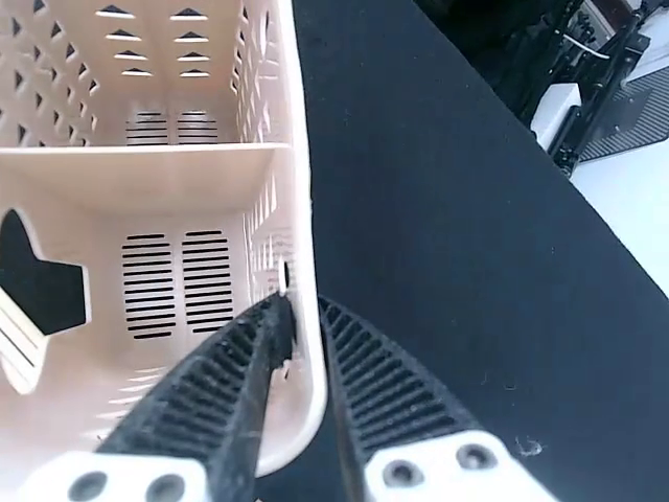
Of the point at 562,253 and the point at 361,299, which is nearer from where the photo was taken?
the point at 361,299

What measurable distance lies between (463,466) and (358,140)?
238mm

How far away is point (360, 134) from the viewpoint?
0.293 metres

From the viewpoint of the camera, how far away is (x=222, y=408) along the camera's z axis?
0.302 ft

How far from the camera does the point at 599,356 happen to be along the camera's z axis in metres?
0.349

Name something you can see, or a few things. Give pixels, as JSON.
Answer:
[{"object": "basket", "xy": [232, 194]}]

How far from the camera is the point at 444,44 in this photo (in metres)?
0.323

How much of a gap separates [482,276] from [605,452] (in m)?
0.163

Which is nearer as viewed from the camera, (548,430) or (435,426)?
(435,426)

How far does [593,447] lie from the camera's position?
33.9 centimetres

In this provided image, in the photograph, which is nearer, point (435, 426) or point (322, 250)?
point (435, 426)

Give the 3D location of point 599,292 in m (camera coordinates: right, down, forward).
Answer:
(0.201, 0.036, 0.355)

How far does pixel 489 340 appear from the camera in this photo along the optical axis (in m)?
0.315

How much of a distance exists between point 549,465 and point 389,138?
24.6 centimetres

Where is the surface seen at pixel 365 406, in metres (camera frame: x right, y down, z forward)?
(0.007, 0.032, 0.095)

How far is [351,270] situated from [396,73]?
131mm

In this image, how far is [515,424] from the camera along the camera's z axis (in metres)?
0.317

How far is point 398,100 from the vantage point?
0.305m
